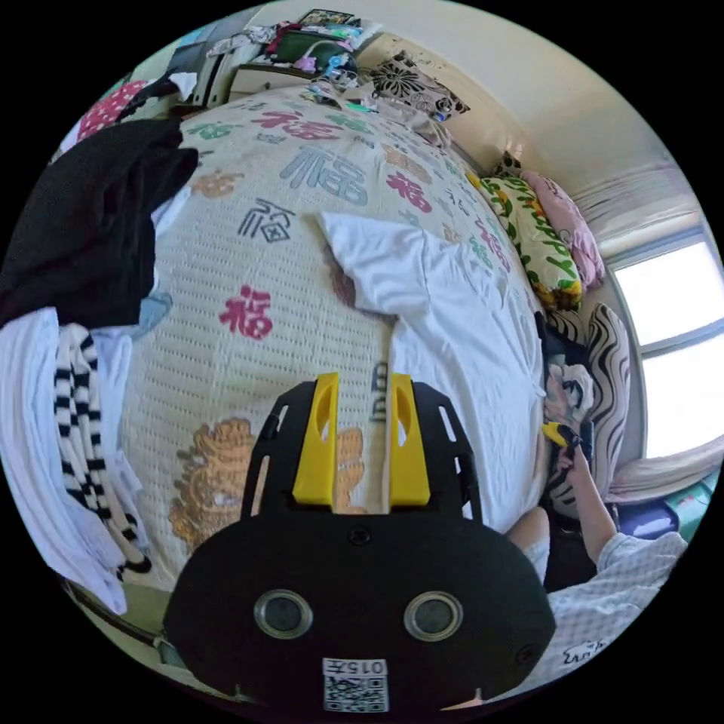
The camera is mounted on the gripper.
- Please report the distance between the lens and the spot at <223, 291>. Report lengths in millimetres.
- It's about 187 mm away.
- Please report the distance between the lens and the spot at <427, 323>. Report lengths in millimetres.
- It's about 337 mm away.
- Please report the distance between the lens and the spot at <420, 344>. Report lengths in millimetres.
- It's about 321 mm away.
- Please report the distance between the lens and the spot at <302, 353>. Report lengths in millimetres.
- It's about 225 mm away.
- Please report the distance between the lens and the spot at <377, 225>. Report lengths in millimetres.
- It's about 326 mm away.
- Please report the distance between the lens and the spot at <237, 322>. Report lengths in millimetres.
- It's about 191 mm away.
